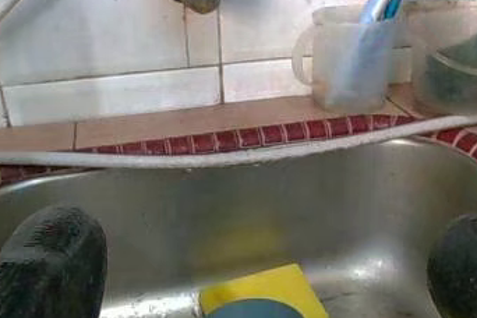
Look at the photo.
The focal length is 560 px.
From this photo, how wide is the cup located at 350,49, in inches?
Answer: Roughly 3.4 in
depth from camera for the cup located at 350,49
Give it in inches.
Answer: Roughly 17.9 in
